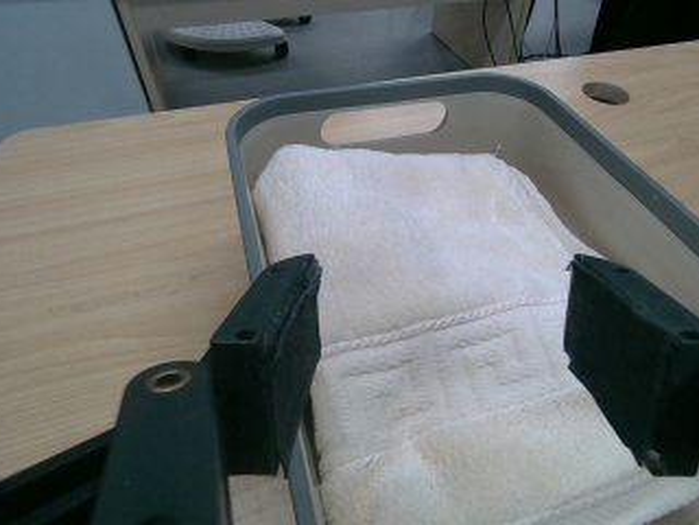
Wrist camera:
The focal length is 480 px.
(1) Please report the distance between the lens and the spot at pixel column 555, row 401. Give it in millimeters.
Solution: Somewhere near 170 mm.
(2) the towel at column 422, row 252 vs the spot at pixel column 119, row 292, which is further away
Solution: The spot at pixel column 119, row 292.
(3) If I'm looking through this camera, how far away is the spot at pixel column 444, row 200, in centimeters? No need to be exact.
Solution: The camera is 24 cm from the spot at pixel column 444, row 200.
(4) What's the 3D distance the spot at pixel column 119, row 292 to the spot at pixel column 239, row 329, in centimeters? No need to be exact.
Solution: They're about 25 cm apart.
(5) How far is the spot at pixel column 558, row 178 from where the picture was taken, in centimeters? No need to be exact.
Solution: About 28 cm from the camera.
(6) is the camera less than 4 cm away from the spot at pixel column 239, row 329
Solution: No.
